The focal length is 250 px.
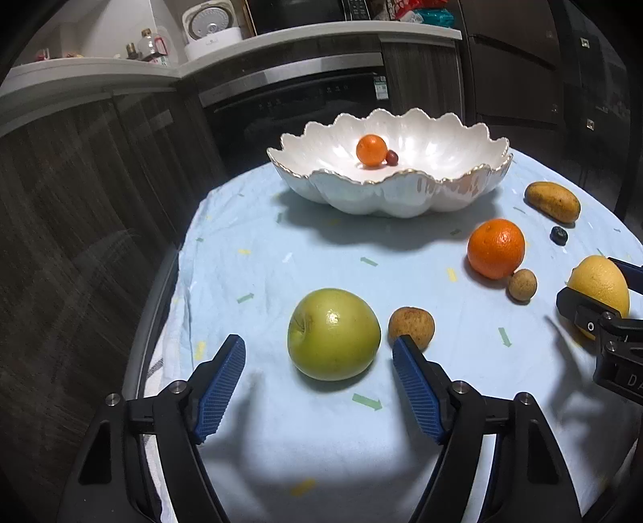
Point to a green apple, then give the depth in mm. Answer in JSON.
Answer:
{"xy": [334, 334], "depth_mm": 106}

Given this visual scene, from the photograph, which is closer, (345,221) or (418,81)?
(345,221)

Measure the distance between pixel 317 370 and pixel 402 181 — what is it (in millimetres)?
131

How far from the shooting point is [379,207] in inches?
7.68

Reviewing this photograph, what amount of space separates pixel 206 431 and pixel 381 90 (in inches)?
35.14

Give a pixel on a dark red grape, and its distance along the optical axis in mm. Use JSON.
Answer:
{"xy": [392, 157], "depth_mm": 299}

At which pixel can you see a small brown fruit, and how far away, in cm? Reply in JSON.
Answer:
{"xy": [411, 327], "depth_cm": 12.2}

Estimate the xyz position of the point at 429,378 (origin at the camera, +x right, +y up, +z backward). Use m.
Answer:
(0.040, -0.038, -0.077)

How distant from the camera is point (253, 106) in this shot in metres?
0.61

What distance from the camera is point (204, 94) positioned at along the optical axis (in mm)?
538

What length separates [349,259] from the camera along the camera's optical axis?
19.9 cm

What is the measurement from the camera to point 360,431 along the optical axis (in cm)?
10.4

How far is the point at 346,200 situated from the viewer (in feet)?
0.62

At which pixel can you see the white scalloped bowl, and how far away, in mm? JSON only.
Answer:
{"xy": [402, 193], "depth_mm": 165}

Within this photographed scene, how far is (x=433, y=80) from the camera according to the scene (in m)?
0.60

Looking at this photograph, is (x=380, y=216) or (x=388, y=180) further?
(x=380, y=216)

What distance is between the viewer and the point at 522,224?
0.18m

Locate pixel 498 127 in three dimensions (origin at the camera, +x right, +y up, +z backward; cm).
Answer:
(67.6, 54.8, -62.3)

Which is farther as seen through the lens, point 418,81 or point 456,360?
point 418,81

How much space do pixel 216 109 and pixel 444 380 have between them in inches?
32.21

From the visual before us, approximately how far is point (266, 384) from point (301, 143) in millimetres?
303
